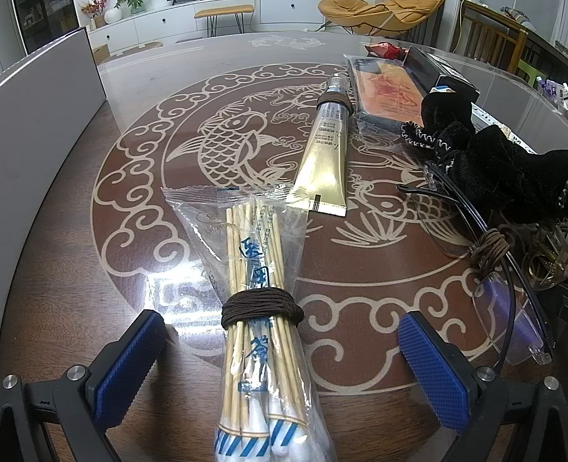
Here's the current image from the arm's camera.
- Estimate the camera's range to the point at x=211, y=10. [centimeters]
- The camera is 183.0 centimeters from the point at x=211, y=10.
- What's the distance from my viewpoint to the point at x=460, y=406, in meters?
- 0.052 meters, roughly.
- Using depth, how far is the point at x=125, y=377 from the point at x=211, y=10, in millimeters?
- The distance is about 2727 millimeters.
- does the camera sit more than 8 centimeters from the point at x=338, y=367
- yes
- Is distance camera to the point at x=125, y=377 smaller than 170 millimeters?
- yes
